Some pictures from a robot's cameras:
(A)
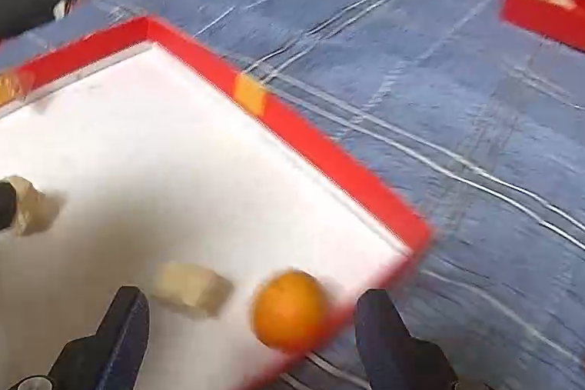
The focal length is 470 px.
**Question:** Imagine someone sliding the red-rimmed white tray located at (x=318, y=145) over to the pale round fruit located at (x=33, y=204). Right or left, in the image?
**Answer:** left

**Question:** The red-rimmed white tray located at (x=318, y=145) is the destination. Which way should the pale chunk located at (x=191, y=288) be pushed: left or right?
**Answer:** right

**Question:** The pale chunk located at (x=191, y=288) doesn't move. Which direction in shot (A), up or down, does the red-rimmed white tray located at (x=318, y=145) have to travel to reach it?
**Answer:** down

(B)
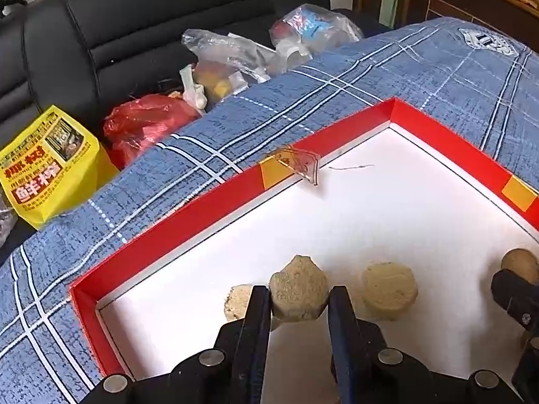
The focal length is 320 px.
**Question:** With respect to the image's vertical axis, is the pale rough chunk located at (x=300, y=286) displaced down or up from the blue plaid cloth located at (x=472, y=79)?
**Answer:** down

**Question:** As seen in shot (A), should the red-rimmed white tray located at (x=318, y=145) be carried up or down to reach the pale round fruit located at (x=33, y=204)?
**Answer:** down

